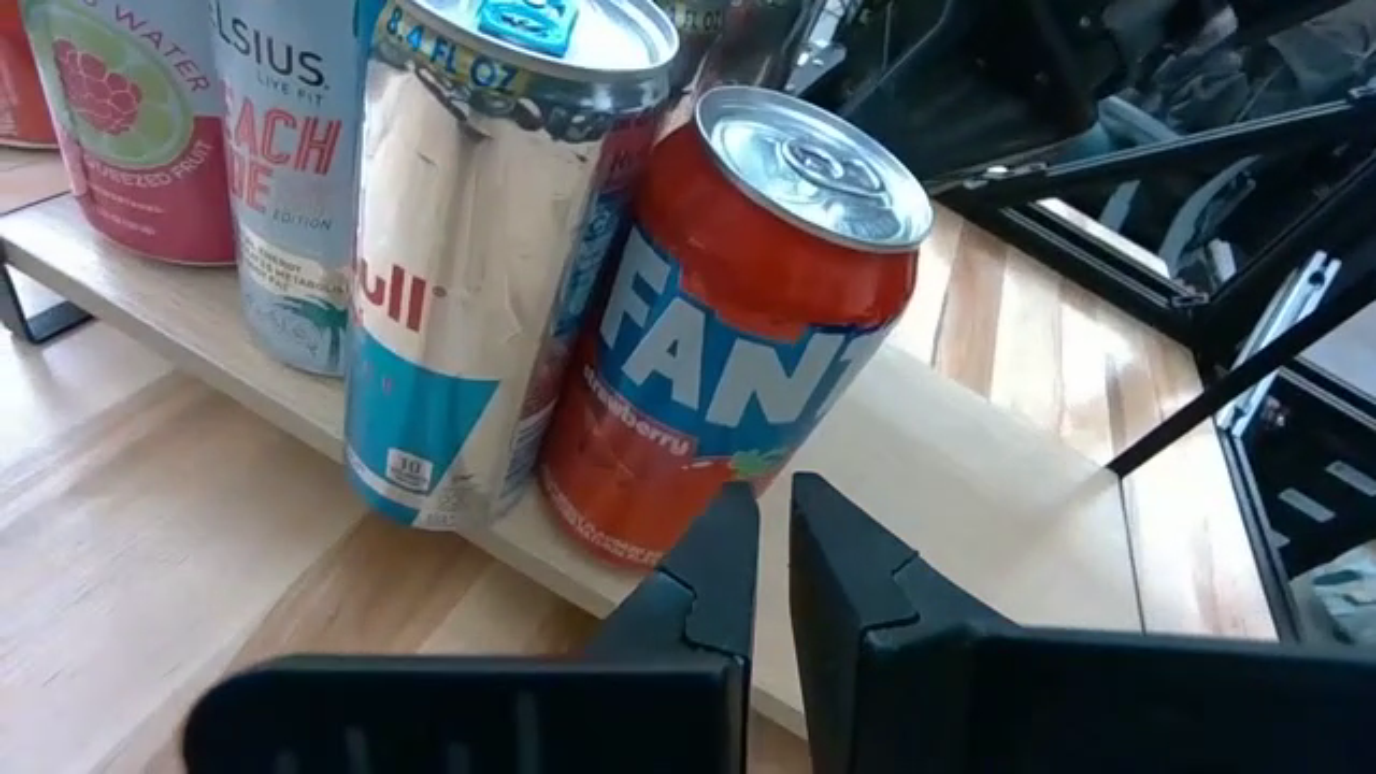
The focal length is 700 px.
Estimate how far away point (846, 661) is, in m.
0.07
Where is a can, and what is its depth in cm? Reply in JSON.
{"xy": [766, 269], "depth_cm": 12.8}
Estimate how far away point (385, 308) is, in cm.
14.0
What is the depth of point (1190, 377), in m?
0.56
